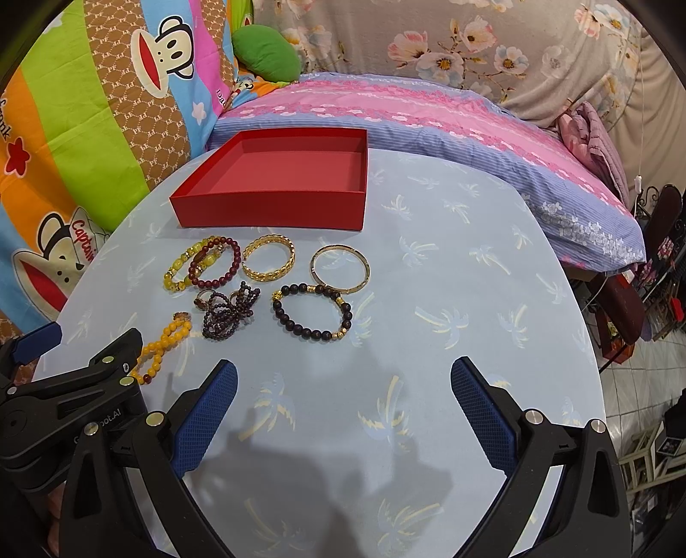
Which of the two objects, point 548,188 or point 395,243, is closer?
point 395,243

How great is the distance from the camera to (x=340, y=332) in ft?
0.69

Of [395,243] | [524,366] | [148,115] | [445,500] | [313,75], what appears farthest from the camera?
[313,75]

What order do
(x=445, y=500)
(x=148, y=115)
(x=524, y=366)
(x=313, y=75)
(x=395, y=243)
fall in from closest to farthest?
1. (x=445, y=500)
2. (x=524, y=366)
3. (x=395, y=243)
4. (x=148, y=115)
5. (x=313, y=75)

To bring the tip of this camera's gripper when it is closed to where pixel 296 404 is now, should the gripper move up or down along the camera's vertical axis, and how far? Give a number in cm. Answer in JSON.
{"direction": "down", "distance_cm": 4.6}

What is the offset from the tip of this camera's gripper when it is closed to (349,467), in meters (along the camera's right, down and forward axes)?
(0.002, 0.082, 0.019)

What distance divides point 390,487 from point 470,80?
1.39 m

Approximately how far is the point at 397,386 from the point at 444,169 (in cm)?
38.8

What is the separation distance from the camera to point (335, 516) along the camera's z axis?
0.12 meters

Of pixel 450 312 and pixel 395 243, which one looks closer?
pixel 450 312

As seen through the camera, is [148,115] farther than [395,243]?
Yes

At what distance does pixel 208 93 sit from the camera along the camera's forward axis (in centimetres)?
44.1

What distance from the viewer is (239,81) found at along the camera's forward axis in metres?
0.64

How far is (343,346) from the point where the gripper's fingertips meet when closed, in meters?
0.08

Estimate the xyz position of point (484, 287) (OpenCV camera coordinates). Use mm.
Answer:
(143, -1, 246)

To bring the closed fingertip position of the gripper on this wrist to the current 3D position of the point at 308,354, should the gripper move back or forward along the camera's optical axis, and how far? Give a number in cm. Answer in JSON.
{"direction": "forward", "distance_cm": 7.2}

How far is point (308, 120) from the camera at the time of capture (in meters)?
0.48

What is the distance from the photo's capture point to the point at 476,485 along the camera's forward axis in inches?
5.26

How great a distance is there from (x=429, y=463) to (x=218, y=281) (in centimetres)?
24.0

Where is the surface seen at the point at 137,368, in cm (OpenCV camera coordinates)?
(-18.6, 7.1, 17.8)

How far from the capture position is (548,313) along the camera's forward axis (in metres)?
0.23

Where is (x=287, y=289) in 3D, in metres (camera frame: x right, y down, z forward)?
(-0.051, 0.001, 0.233)

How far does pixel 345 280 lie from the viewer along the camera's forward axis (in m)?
0.25

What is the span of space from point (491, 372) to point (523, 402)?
0.04 m

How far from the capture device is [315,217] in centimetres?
27.8

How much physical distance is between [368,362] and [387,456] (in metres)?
0.07

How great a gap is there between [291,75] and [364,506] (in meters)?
1.19
